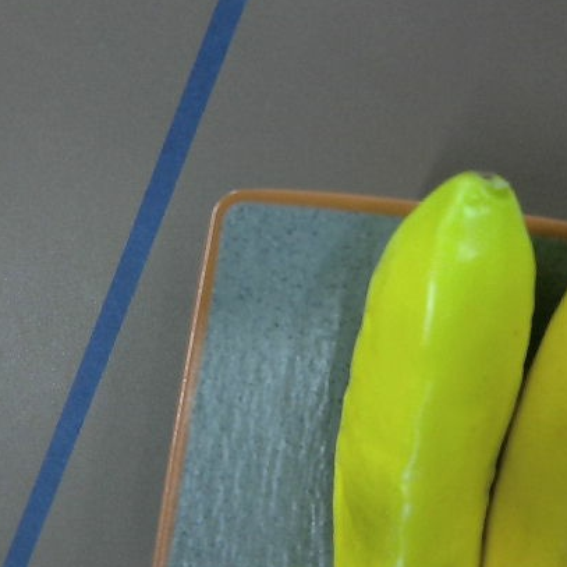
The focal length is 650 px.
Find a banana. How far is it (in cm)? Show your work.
Pixel: (445, 329)
Edges: (352, 365), (514, 399)
Size in pixels = sqrt((514 - 352)^2 + (399 - 365)^2) = 166 px
Actual size ≈ 3.7 cm
Distance from the camera = focal length * actual size / size in pixels = 650 * 3.7 / 166 = 14.5 cm
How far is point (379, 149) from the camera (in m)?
0.220
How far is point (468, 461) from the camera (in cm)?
14.4
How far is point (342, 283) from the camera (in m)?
0.168
